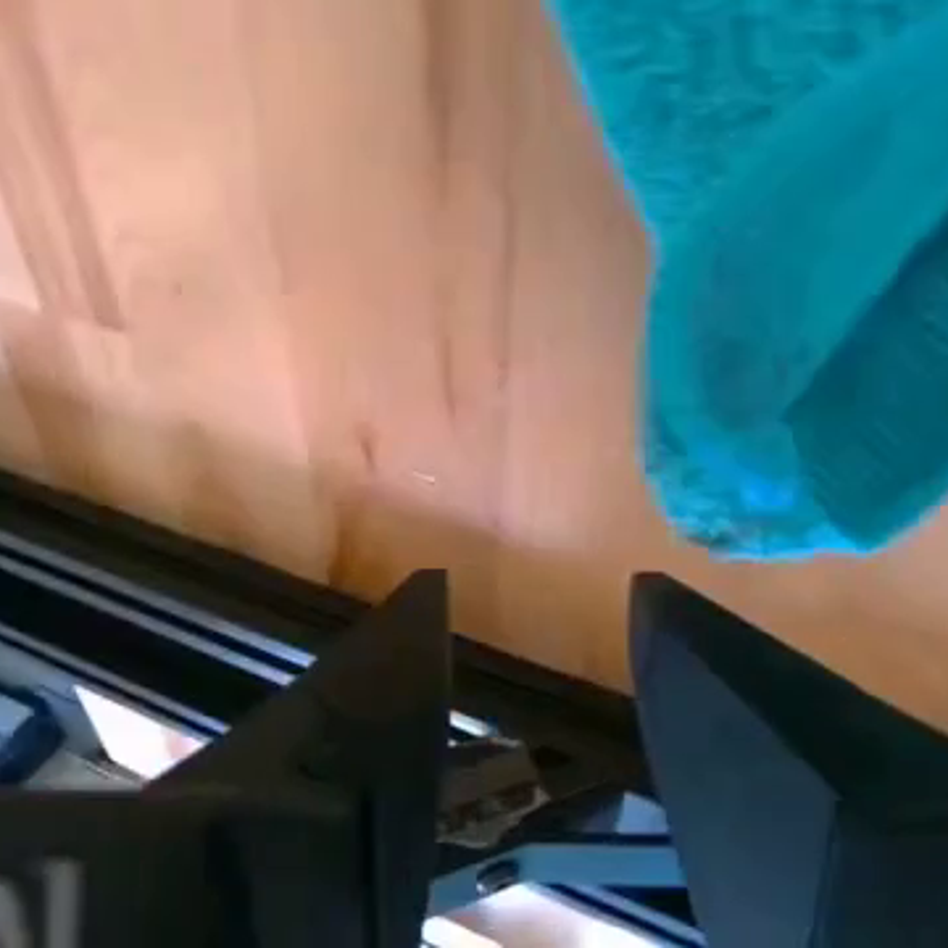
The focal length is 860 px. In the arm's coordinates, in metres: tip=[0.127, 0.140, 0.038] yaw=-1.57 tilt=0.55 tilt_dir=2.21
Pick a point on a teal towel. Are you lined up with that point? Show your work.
Teal towel: pixel (936, 293)
Where the gripper would land: (665, 417)
Offset right in the image: about 0.031 m
Offset up in the image: about 0.037 m
Image right, in the arm's axes = (cos(yaw), sin(yaw)) = (cos(-1.57), sin(-1.57)) = (0.001, -1.000)
Image up, in the arm's axes = (-sin(yaw), cos(yaw)) = (1.000, 0.001)
Move = offset right * image right + offset up * image up = 0.031 * (0.001, -1.000) + 0.037 * (1.000, 0.001) = (0.037, -0.031) m
Goal = tip + move = (0.127, 0.140) + (0.037, -0.031) = (0.164, 0.109) m
Length of the move = sqrt(0.037^2 + (-0.031)^2) = 0.048 m
Lined up (within 0.02 m)? 0.048 >= 0.02, so no
